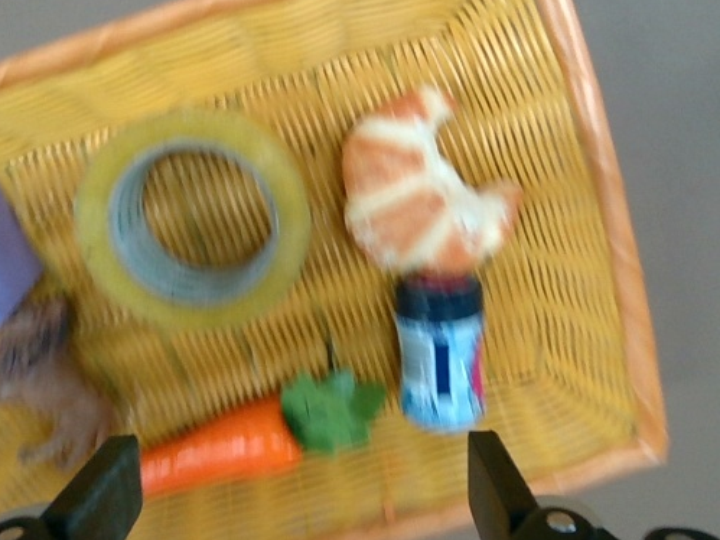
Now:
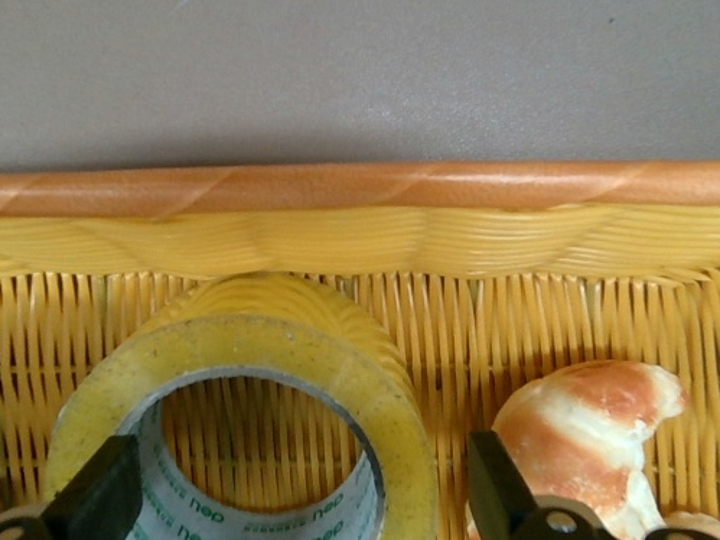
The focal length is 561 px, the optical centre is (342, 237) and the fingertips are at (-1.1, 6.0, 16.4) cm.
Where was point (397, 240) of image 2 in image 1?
[239, 50]
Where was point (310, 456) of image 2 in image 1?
[246, 220]
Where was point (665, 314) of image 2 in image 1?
[438, 57]
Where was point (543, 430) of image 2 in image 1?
[362, 143]
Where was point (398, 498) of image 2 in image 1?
[284, 202]
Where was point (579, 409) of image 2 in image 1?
[378, 122]
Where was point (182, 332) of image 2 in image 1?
[126, 133]
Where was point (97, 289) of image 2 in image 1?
[79, 150]
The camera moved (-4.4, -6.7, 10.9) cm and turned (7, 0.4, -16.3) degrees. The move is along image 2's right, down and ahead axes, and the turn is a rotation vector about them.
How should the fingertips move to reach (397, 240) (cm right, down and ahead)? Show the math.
Same point in image 1: (239, 50)
Lens distortion: small
Corrected for the turn = (239, 50) rotated by (-7, -0.4, 16.3) degrees = (284, 102)
Parallax in y = 102 − 240 = -138 px
Pixels from centre = 102 − 237 = -135 px
Depth = (focal length × move down − pixels from centre × move ahead) / parallax = (561 × (-6.7) − (-135) × 10.9) / (-138) = (-3758.7 − (-1471.5)) / (-138) = -2287.2 / (-138) = 16.6 cm
Right of the camera = (x − centre x) × depth / focal length = (397 − 342) × 16.6 / 561 = 1.6 cm
Down from the camera = (y − centre y) × depth / focal length = (240 − 237) × 16.6 / 561 = 0.1 cm
Offset = (right, down, depth) − fingertips = (1.6, 0.1, 16.6) − (-1.1, 6.0, 16.4) = (2.7, -5.9, 0.2) cm
Between the fingers? no
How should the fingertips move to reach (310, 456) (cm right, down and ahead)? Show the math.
Same point in image 1: (246, 220)
Lens distortion: small
Corrected for the turn = (246, 220) rotated by (-7, -0.4, 16.3) degrees = (241, 261)
Parallax in y = 261 − 456 = -195 px
Pixels from centre = 261 − 237 = 24 px
Depth = (focal length × move down − pixels from centre × move ahead) / parallax = (561 × (-6.7) − 24 × 10.9) / (-195) = (-3758.7 − 261.6) / (-195) = -4020.3 / (-195) = 20.6 cm
Right of the camera = (x − centre x) × depth / focal length = (310 − 342) × 20.6 / 561 = -1.2 cm
Down from the camera = (y − centre y) × depth / focal length = (456 − 237) × 20.6 / 561 = 8.0 cm
Offset = (right, down, depth) − fingertips = (-1.2, 8.0, 20.6) − (-1.1, 6.0, 16.4) = (-0.1, 2.0, 4.2) cm
Between the fingers? no
